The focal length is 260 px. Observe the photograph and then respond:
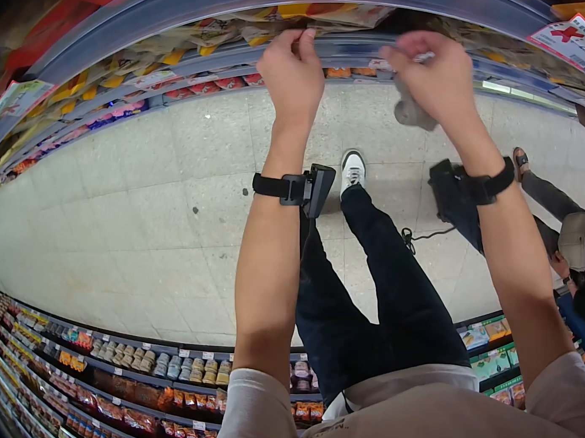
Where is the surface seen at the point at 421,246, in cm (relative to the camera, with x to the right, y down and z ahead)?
(73.9, 16.2, 136.1)

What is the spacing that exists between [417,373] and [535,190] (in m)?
1.23

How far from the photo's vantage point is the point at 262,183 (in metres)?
0.31

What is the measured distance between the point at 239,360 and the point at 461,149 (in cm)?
33.5

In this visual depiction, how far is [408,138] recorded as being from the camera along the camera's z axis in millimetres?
1020

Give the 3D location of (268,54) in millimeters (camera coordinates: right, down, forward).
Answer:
(-36, -196, 266)

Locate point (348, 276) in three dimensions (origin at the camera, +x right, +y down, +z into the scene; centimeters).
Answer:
(31.0, 32.5, 140.6)

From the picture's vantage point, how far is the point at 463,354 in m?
0.40

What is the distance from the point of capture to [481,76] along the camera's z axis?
1.740 feet

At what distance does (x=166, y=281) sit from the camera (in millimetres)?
1519

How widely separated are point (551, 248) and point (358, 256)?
3.171ft

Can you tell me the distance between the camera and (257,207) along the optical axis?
0.30 meters

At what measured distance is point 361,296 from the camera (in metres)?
1.46

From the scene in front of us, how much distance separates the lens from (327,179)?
336 millimetres

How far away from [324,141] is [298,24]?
850mm

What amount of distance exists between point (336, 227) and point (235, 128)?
2.235ft

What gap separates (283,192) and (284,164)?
3.1 centimetres

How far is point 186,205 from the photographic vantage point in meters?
1.26
